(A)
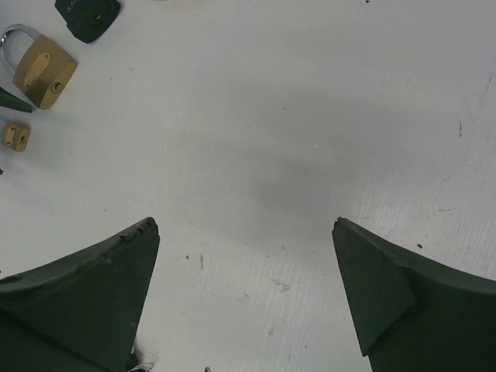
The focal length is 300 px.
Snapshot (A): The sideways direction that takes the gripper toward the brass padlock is left.
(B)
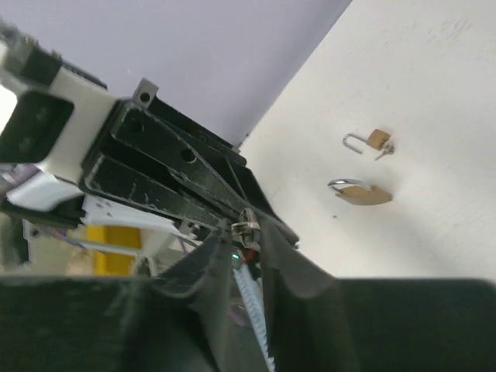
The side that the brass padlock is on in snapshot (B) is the right.
